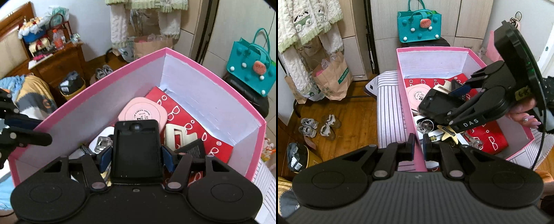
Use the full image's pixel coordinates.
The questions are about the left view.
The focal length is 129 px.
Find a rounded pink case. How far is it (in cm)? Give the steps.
Pixel: (143, 112)
Edge pixels: (124, 106), (167, 119)
Size in the image = sqrt((167 - 124)^2 + (119 - 106)^2) = 45 px
True size ≈ 7.4 cm
Depth = focal length * true size / size in the image = 129 * 7.4 / 45 = 21.2 cm
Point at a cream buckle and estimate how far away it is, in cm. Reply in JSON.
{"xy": [179, 136], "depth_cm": 18.8}
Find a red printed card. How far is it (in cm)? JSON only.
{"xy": [189, 124], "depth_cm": 22.0}
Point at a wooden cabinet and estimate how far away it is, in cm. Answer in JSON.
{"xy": [60, 64], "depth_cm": 82.1}
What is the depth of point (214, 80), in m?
0.163
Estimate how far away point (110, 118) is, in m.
0.217
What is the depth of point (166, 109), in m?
0.234
